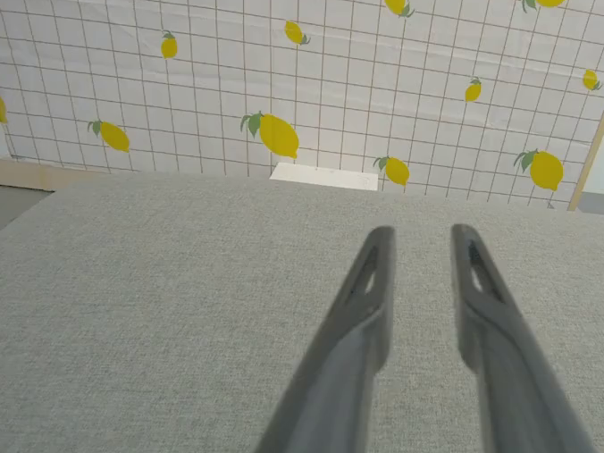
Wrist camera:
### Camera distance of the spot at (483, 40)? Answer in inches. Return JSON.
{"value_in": 30.7}

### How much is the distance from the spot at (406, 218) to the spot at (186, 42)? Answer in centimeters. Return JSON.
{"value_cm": 68.0}

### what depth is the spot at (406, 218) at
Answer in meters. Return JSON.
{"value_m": 0.401}

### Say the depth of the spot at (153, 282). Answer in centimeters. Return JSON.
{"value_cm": 32.9}

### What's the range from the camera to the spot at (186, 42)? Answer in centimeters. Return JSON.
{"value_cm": 89.3}

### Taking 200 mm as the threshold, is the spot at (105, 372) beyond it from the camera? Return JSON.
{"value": true}

